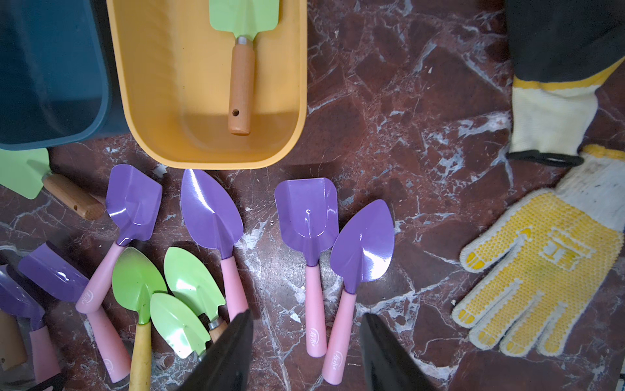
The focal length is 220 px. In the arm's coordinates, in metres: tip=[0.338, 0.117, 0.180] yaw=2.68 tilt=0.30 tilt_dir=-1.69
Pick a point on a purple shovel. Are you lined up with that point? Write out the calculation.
Purple shovel: at (307, 205)
Where the gripper would land: (321, 217)
Error right in the image ~ -0.017 m
Error up in the image ~ 0.013 m
Image right, in the arm's axes = (cos(yaw), sin(yaw)) = (cos(2.68), sin(2.68)) = (-0.895, 0.445)
Image up, in the arm's axes = (-sin(yaw), cos(yaw)) = (-0.445, -0.895)
Move = error right * image right + error up * image up = -0.017 * (-0.895, 0.445) + 0.013 * (-0.445, -0.895) = (0.009, -0.019) m
Target = tip + move = (0.338, 0.117) + (0.009, -0.019) = (0.347, 0.098) m
Length of the move = sqrt(0.009**2 + (-0.019)**2) = 0.021 m
Lined up (within 0.02 m)? 0.021 >= 0.02, so no
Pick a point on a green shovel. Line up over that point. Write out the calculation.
Green shovel: at (137, 279)
Where the gripper would land: (321, 217)
Error right in the image ~ -0.247 m
Error up in the image ~ -0.088 m
Image right, in the arm's axes = (cos(yaw), sin(yaw)) = (cos(2.68), sin(2.68)) = (-0.895, 0.445)
Image up, in the arm's axes = (-sin(yaw), cos(yaw)) = (-0.445, -0.895)
Move = error right * image right + error up * image up = -0.247 * (-0.895, 0.445) + (-0.088) * (-0.445, -0.895) = (0.260, -0.031) m
Target = tip + move = (0.338, 0.117) + (0.260, -0.031) = (0.598, 0.086) m
Length of the move = sqrt(0.260**2 + (-0.031)**2) = 0.262 m
Already lined up (within 0.02 m)? 0.262 >= 0.02, so no
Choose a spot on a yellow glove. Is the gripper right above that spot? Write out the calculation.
Yellow glove: at (554, 239)
Where the gripper would land: (321, 217)
Error right in the image ~ 0.251 m
Error up in the image ~ -0.017 m
Image right, in the arm's axes = (cos(yaw), sin(yaw)) = (cos(2.68), sin(2.68)) = (-0.895, 0.445)
Image up, in the arm's axes = (-sin(yaw), cos(yaw)) = (-0.445, -0.895)
Move = error right * image right + error up * image up = 0.251 * (-0.895, 0.445) + (-0.017) * (-0.445, -0.895) = (-0.217, 0.127) m
Target = tip + move = (0.338, 0.117) + (-0.217, 0.127) = (0.121, 0.244) m
Length of the move = sqrt((-0.217)**2 + 0.127**2) = 0.251 m
Lined up (within 0.02 m)? 0.251 >= 0.02, so no
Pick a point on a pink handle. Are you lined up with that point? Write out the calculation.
Pink handle: at (90, 302)
Where the gripper would land: (321, 217)
Error right in the image ~ -0.302 m
Error up in the image ~ -0.112 m
Image right, in the arm's axes = (cos(yaw), sin(yaw)) = (cos(2.68), sin(2.68)) = (-0.895, 0.445)
Image up, in the arm's axes = (-sin(yaw), cos(yaw)) = (-0.445, -0.895)
Move = error right * image right + error up * image up = -0.302 * (-0.895, 0.445) + (-0.112) * (-0.445, -0.895) = (0.320, -0.034) m
Target = tip + move = (0.338, 0.117) + (0.320, -0.034) = (0.658, 0.083) m
Length of the move = sqrt(0.320**2 + (-0.034)**2) = 0.322 m
Lined up (within 0.02 m)? 0.322 >= 0.02, so no
